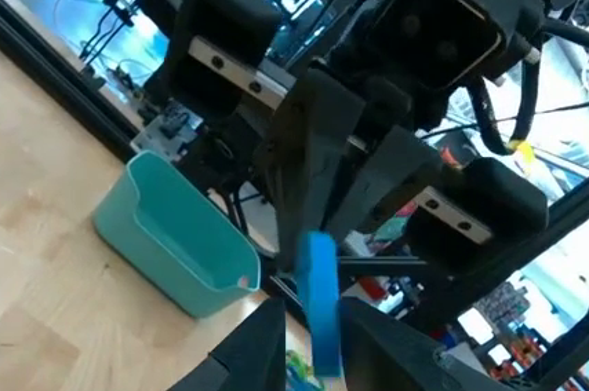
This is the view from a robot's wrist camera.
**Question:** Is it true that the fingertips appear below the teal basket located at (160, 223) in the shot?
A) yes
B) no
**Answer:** A) yes

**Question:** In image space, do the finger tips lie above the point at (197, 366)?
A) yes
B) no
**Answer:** A) yes

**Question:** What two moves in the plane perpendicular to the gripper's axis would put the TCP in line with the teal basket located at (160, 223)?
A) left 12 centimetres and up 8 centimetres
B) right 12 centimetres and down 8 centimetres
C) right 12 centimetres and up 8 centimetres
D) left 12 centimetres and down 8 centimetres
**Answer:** D) left 12 centimetres and down 8 centimetres

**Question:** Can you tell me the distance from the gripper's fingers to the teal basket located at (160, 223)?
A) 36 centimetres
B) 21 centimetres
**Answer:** A) 36 centimetres

